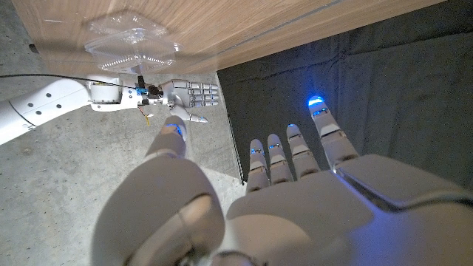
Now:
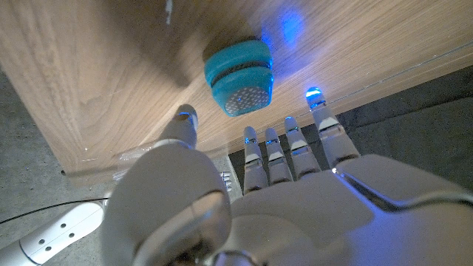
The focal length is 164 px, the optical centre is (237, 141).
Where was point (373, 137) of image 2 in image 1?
[359, 67]
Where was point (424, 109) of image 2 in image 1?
[417, 42]
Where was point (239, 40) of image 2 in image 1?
out of view
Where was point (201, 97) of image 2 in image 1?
out of view
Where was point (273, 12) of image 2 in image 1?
out of view
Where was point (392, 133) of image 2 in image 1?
[378, 65]
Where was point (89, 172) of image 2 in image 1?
[61, 48]
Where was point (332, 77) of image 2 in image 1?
out of view
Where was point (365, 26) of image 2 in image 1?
out of view
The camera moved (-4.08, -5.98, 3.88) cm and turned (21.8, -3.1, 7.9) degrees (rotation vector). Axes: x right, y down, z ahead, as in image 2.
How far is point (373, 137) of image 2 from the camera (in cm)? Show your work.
Same point in image 1: (359, 67)
Lens distortion: small, but non-square pixels can throw off triangulation
Estimated depth ≈ 62.2 cm
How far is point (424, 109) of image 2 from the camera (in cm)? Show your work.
Same point in image 1: (417, 42)
Lens distortion: small, but non-square pixels can throw off triangulation
Estimated depth ≈ 52.5 cm
